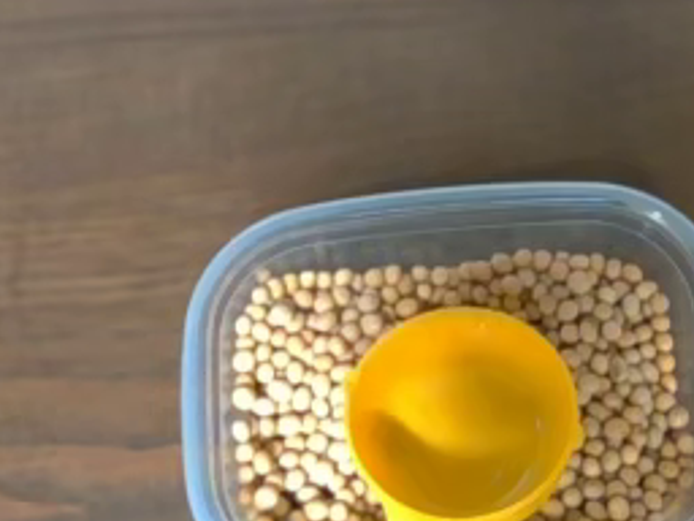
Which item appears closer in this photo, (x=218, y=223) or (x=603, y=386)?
(x=603, y=386)

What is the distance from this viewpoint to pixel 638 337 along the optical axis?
0.270 metres

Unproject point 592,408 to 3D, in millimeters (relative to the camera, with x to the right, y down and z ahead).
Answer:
(75, 45, 262)

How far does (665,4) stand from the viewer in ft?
1.232

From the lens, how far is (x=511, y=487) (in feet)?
0.760

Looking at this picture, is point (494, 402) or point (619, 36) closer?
point (494, 402)

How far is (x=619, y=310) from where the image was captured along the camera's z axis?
0.274 m

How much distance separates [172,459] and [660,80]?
0.246 m

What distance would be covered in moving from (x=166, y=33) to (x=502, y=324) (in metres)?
0.213

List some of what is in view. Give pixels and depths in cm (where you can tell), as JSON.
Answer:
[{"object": "yellow scoop", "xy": [462, 419], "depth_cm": 25.1}, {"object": "clear container", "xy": [470, 210]}]

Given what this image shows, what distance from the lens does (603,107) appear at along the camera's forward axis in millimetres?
358

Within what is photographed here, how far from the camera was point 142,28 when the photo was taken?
0.387m

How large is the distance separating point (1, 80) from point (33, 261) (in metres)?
0.087

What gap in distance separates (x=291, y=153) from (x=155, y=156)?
0.055 metres

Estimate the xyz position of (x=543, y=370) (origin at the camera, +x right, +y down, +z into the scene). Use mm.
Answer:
(56, 31, 246)

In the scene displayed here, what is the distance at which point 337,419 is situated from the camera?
10.48 inches

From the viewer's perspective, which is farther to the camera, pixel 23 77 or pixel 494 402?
pixel 23 77

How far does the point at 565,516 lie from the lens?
251 millimetres
